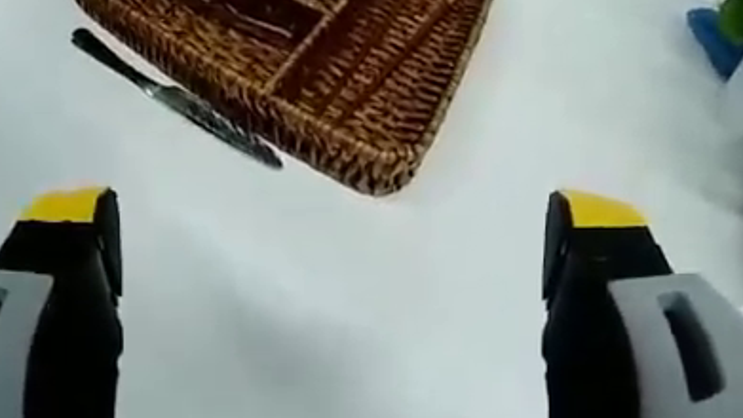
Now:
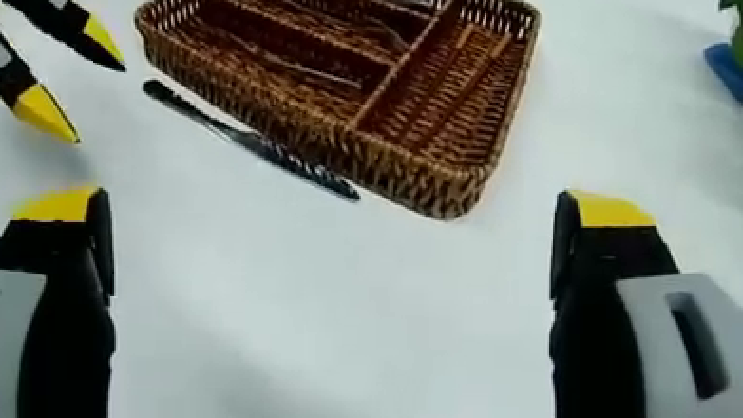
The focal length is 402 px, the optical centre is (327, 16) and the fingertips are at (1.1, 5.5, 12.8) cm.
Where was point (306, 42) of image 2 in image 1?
out of view
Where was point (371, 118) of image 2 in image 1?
[299, 74]
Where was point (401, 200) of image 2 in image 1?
[326, 171]
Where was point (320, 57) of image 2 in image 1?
[250, 1]
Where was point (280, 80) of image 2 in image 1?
[208, 26]
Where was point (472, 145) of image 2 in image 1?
[414, 107]
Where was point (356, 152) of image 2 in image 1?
[274, 117]
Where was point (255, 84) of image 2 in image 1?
[170, 36]
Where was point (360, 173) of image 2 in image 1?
[281, 139]
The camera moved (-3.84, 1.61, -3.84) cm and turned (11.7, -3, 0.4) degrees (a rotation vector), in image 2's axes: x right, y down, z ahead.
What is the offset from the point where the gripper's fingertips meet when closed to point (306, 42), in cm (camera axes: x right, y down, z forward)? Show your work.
Match in image 1: out of view, so can't triangulate
Depth by eye ≈ 35.9 cm
Right of the camera = (x − centre x) × depth / focal length = (306 − 327) × 35.9 / 402 = -1.9 cm
Down from the camera = (y − centre y) × depth / focal length = (42 − 16) × 35.9 / 402 = 2.3 cm
Offset = (right, down, depth) − fingertips = (-1.9, 2.3, 35.9) − (1.1, 5.5, 12.8) = (-3.0, -3.2, 23.1) cm
Between the fingers? no
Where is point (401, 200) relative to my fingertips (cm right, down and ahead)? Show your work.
Match in image 1: (326, 171)
Lens distortion: too large to triangulate
Depth by eye ≈ 25.2 cm
Right of the camera ≈ 5.1 cm
Down from the camera ≈ 12.7 cm
Offset = (right, down, depth) − fingertips = (5.1, 12.7, 25.2) − (1.1, 5.5, 12.8) = (4.0, 7.2, 12.4) cm
Between the fingers? no
